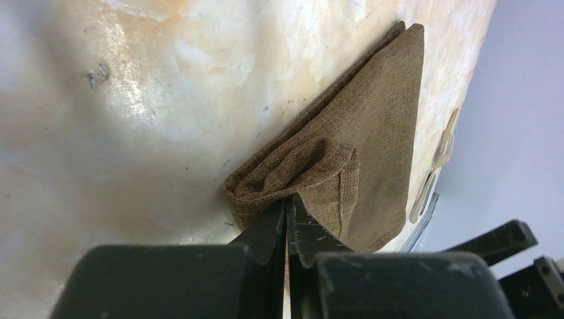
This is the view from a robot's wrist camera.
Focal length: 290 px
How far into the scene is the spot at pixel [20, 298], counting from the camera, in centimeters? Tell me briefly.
About 7.8 centimetres.
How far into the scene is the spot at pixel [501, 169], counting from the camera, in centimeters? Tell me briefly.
About 57.6 centimetres.
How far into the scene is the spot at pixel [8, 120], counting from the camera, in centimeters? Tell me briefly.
About 6.4 centimetres.
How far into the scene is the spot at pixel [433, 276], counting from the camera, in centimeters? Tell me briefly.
About 3.1 centimetres.
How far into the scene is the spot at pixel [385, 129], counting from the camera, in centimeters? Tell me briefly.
About 22.6 centimetres.
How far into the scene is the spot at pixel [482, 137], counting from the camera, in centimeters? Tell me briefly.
About 57.2 centimetres.
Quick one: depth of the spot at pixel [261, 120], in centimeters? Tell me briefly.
The camera is 12.7 centimetres from the spot at pixel [261, 120].
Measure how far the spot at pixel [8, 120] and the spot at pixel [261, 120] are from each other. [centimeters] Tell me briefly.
That's roughly 8.2 centimetres.
